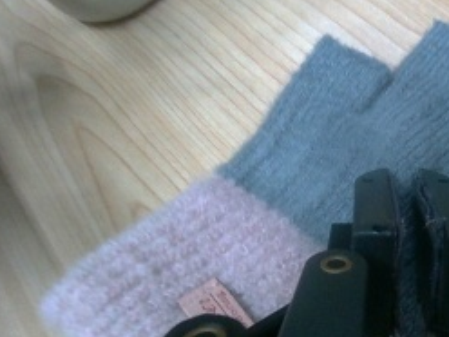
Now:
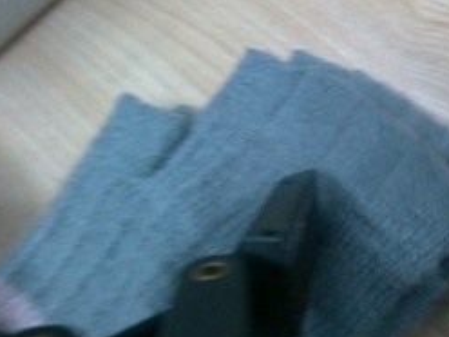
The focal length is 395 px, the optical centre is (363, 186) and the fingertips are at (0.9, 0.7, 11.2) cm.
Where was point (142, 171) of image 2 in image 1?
[356, 108]
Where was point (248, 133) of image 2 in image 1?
out of view
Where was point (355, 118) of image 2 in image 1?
out of view
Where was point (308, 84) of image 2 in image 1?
out of view
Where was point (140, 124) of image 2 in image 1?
[347, 65]
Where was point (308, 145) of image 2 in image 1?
out of view
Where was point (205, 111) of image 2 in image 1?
[404, 64]
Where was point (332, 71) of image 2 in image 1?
out of view
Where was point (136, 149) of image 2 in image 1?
[348, 87]
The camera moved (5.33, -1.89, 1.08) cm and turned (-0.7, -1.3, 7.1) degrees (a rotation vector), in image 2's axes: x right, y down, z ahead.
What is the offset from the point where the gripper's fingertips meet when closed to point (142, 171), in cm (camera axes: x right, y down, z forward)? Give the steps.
Same point in image 1: (356, 108)
Lens distortion: small
Without the rotation = (356, 108) rotated by (0.7, 1.3, -7.1) degrees = (355, 104)
Shift in x = 355 - 142 = 213 px
Pixels from centre = 355 - 363 = -8 px
Depth = (focal length · move right - pixels from centre · move ahead) / shift = (395 · 5.33 - (-8) · 1.08) / 213 = (2105.35 - (-8.64)) / 213 = 2113.99 / 213 = 9.9 cm
Right of the camera = (x - centre x) · depth / focal length = (142 - 363) · 9.9 / 395 = -5.5 cm
Down from the camera = (y - centre y) · depth / focal length = (171 - 186) · 9.9 / 395 = -0.4 cm
From the fingertips = (right, down, depth) - fingertips = (-5.5, -0.4, 9.9) - (0.9, 0.7, 11.2) = (-6.4, -1.1, -1.3) cm
Between the fingers? no
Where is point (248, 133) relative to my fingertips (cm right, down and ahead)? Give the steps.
Same point in image 1: out of view, so can't triangulate
Estimated depth ≈ 10.4 cm
Right of the camera = (x - centre x) · depth / focal length = (248 - 363) · 10.4 / 395 = -3.0 cm
Down from the camera = (y - centre y) · depth / focal length = (133 - 186) · 10.4 / 395 = -1.4 cm
From the fingertips = (right, down, depth) - fingertips = (-3.0, -1.4, 10.4) - (0.9, 0.7, 11.2) = (-3.9, -2.1, -0.8) cm
Between the fingers? no
